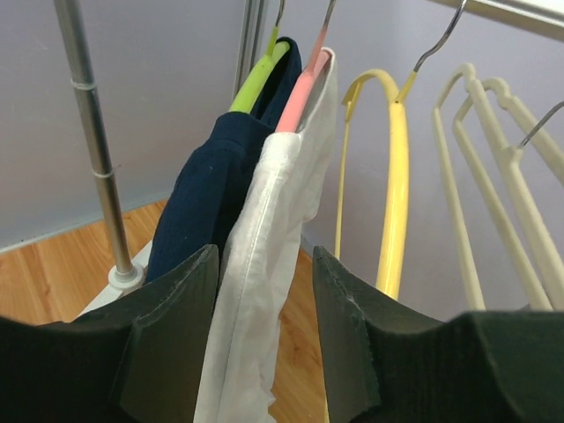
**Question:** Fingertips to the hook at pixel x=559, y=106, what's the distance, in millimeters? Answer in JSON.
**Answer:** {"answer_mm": 394}

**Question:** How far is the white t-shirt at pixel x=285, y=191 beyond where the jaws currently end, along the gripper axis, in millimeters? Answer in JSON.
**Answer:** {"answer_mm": 47}

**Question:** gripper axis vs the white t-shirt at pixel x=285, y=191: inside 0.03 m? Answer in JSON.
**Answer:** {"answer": true}

